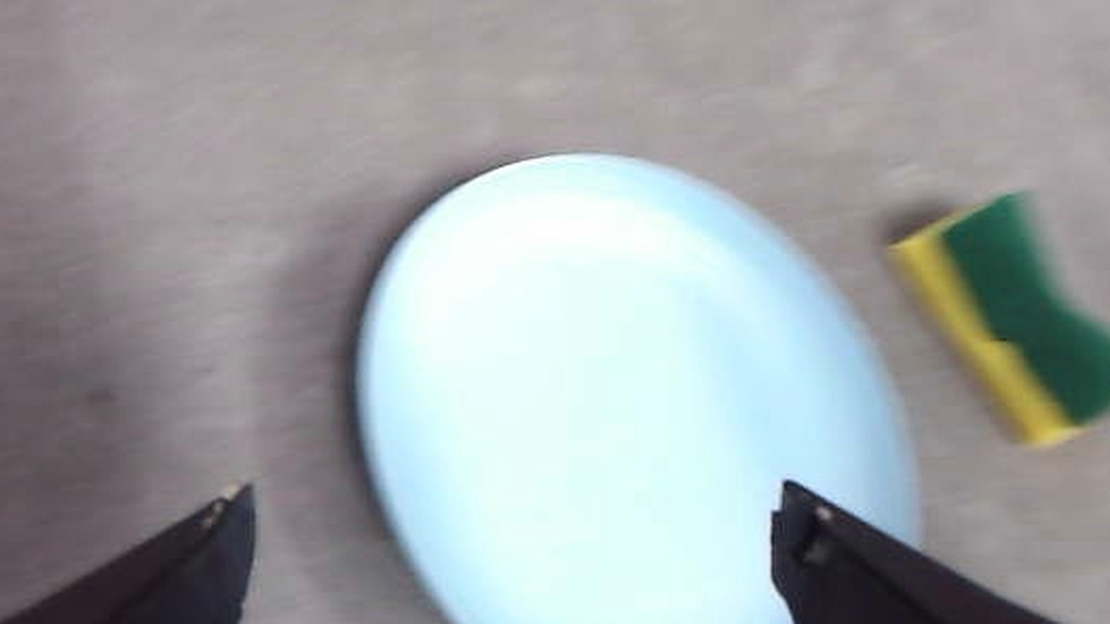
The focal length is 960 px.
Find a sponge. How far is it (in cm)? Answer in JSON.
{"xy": [1056, 369], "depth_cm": 40.3}
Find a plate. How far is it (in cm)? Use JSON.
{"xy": [605, 358], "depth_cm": 34.5}
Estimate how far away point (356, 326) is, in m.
0.317
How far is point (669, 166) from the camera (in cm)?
40.7
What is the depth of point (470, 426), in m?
0.313
